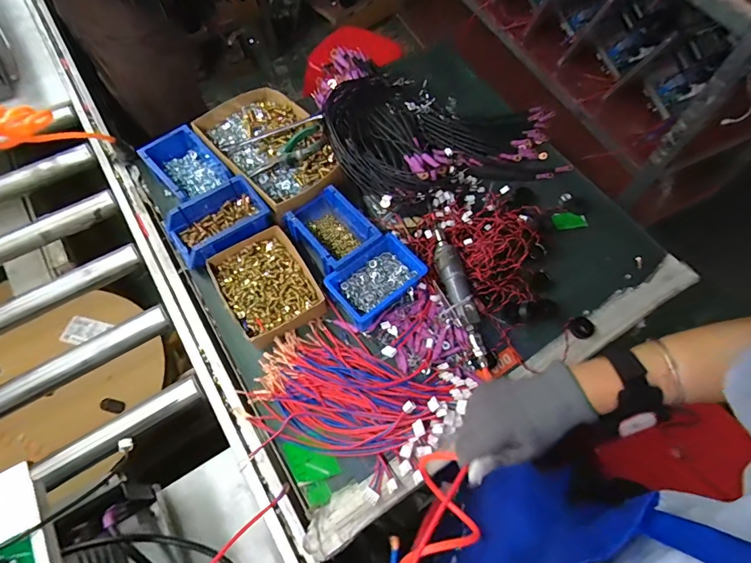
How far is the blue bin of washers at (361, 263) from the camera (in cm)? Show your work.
Edges: (342, 309), (409, 248)
Actual size parallel to the image plane ≈ 15.0 cm
Size in the image = √((409 - 342)² + (309 - 248)²) = 91 px
Focal length ≈ 420 px
Distance from the camera = focal length · actual size / size in the image = 420 · 15.0 / 91 = 69.2 cm
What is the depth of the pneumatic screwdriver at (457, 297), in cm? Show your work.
Edges: (436, 226), (484, 369)
Actual size parallel to the image plane ≈ 24.7 cm
Size in the image = √((484 - 436)² + (369 - 226)²) = 151 px
Distance from the camera = focal length · actual size / size in the image = 420 · 24.7 / 151 = 68.7 cm
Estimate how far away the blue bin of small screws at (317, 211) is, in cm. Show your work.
Edges: (306, 203), (350, 260)
Actual size parallel to the image plane ≈ 12.5 cm
Size in the image = √((350 - 306)² + (260 - 203)²) = 72 px
Distance from the camera = focal length · actual size / size in the image = 420 · 12.5 / 72 = 72.9 cm
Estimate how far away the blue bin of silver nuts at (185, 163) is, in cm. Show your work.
Edges: (160, 137), (209, 191)
Actual size parallel to the image plane ≈ 13.8 cm
Size in the image = √((209 - 160)² + (191 - 137)²) = 73 px
Distance from the camera = focal length · actual size / size in the image = 420 · 13.8 / 73 = 79.4 cm
